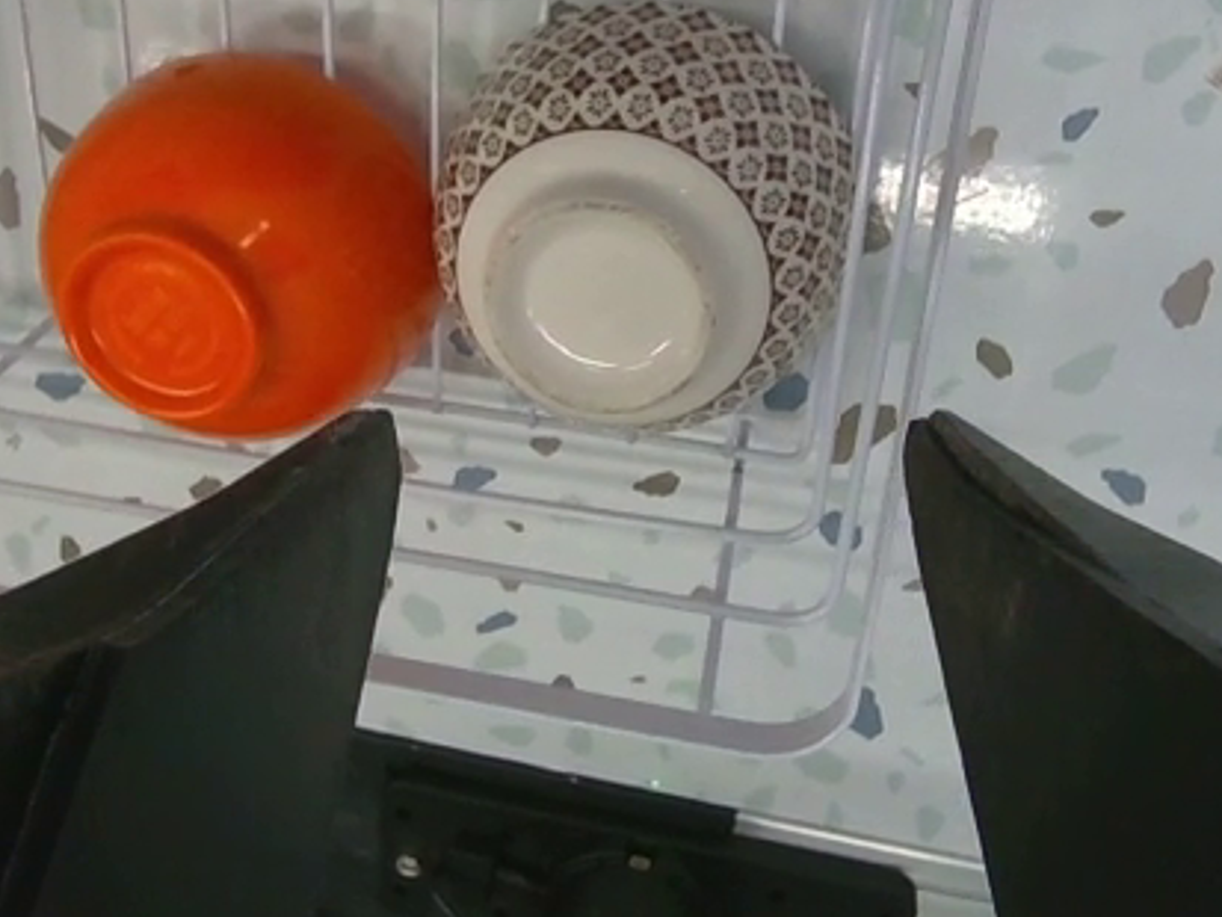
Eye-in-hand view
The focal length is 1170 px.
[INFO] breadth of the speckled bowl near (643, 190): 0.099 m
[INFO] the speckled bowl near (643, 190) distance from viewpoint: 0.260 m
